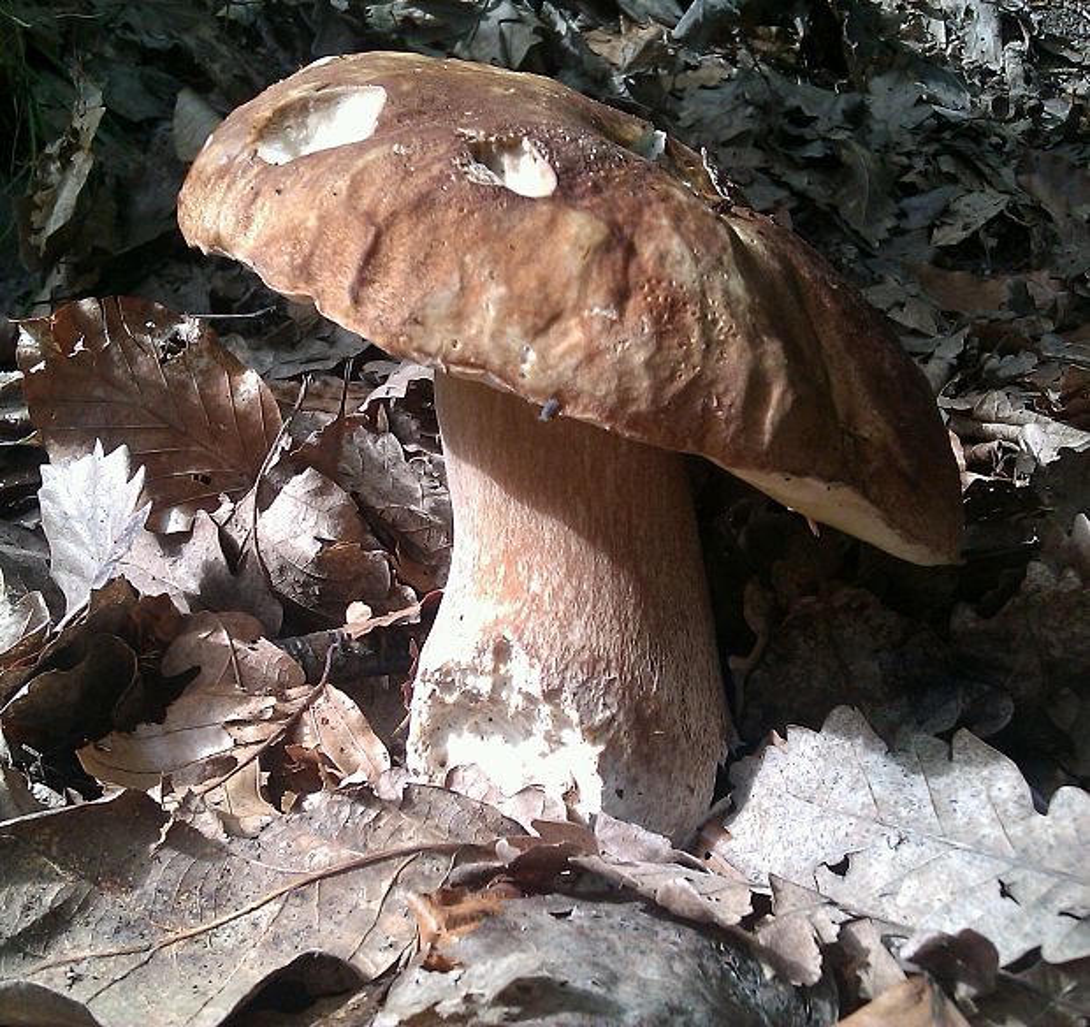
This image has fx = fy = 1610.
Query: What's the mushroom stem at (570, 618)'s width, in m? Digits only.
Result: 0.059
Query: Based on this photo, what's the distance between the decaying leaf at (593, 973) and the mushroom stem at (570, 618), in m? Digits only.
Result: 0.084
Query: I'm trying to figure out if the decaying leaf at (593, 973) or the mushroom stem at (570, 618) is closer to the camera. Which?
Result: decaying leaf
